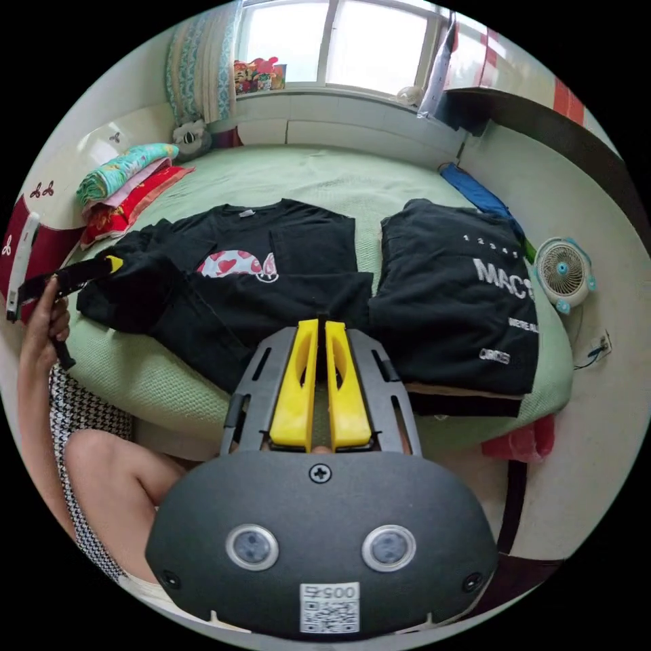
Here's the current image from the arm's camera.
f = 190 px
**Of the spot at pixel (x=368, y=398) and the spot at pixel (x=397, y=291), which sits deeper in the scene?**
spot at pixel (x=397, y=291)

**Length of the straight line joining the spot at pixel (x=445, y=311) and the spot at pixel (x=368, y=398) in centimeters? Just the number.**
17.3

**Please tell me the depth of the spot at pixel (x=284, y=479) as seen from the camera. (in centimeters) Just the number.**
4.2

**How far away from the viewer does the spot at pixel (x=285, y=264) sit in centimeters? Just the number.**
35.9

**Compute the depth of the spot at pixel (x=445, y=311) in camera coordinates. (in centimeters) Just the number.**
19.0

**Tell me the distance between the spot at pixel (x=397, y=291) and the spot at pixel (x=285, y=264). (in centimeters) Just the number.**
24.1

